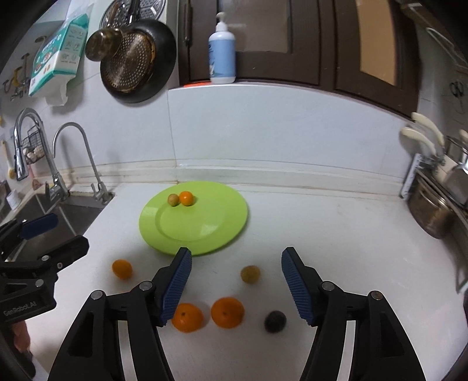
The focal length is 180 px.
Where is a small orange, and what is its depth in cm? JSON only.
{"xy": [228, 311], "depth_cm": 18.0}
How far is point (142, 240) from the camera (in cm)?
30.7
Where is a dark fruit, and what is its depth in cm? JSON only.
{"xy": [275, 322], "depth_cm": 17.6}
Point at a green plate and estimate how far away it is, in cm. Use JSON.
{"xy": [204, 226], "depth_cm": 33.2}
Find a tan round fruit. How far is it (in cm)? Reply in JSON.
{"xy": [251, 273], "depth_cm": 23.6}
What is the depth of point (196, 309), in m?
0.186
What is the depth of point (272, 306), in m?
0.213
